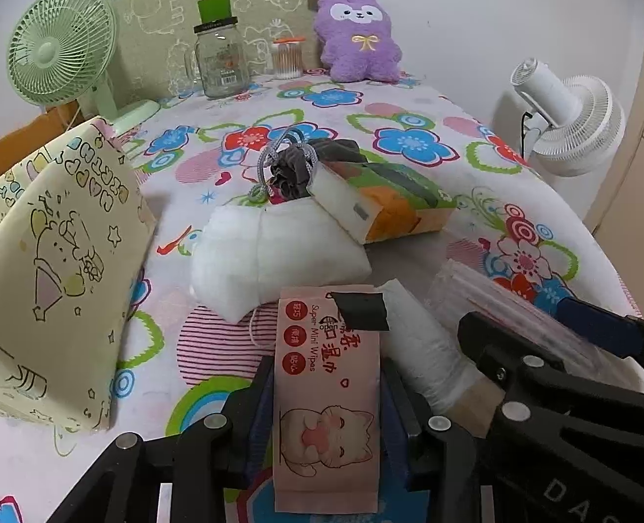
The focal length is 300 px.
Prompt: Can you tell how far pixel (292, 68) is from the camera?
Response: 47 cm

Prompt: How far is pixel (239, 73) from where the picture was taken?
Response: 41 cm

Prompt: Need to know the nearer one: pixel (323, 372) or pixel (144, 169).
Response: pixel (323, 372)

